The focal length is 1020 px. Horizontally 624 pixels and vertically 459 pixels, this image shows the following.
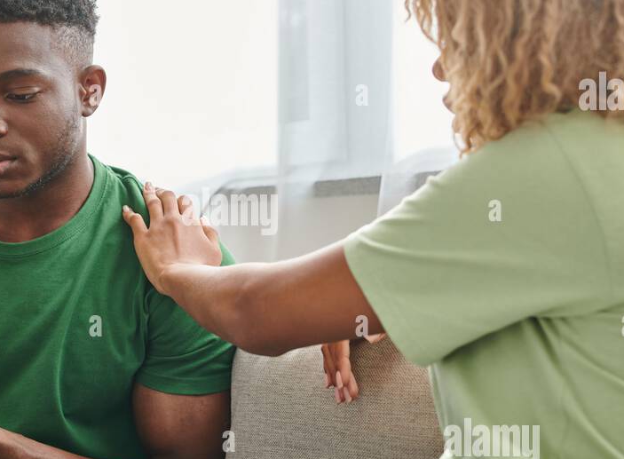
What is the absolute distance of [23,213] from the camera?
1443 mm

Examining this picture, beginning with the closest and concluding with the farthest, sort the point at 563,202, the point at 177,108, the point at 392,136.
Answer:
1. the point at 563,202
2. the point at 392,136
3. the point at 177,108

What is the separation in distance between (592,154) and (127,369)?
0.73 meters

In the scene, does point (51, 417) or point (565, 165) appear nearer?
point (565, 165)

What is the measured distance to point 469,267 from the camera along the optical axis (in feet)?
3.02

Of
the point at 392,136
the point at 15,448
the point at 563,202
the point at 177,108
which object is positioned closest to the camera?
the point at 563,202

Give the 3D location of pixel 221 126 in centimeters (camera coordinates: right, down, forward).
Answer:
(-20, -22, 222)

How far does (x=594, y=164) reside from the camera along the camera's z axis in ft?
3.01

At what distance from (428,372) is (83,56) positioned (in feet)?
2.19

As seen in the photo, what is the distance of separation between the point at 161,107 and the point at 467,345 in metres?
1.49

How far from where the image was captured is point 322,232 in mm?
2022

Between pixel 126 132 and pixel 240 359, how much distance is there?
3.54 feet

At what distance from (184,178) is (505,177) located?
1431mm

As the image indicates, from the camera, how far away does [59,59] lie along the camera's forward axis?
1416 millimetres

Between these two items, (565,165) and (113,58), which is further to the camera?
(113,58)

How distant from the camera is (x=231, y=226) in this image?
7.24 ft

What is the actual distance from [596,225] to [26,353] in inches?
31.8

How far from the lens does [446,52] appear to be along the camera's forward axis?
1.03m

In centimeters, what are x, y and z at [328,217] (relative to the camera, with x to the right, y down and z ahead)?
(3, -2, 202)

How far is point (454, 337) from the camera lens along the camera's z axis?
3.05 feet

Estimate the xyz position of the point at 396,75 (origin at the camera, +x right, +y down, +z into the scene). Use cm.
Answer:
(15, -28, 186)

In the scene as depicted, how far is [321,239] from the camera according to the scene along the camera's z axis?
202cm
